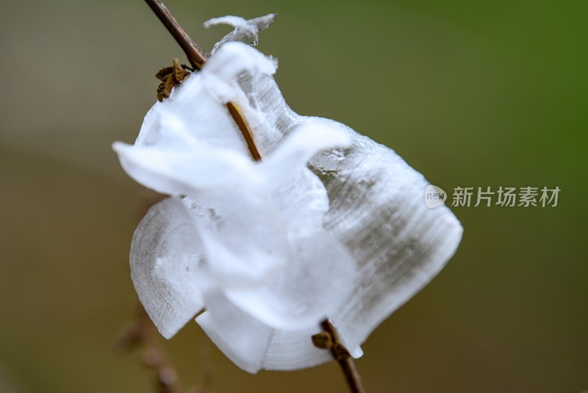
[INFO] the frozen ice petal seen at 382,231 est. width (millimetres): 28
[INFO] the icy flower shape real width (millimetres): 50
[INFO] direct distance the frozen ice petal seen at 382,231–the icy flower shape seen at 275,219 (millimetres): 18
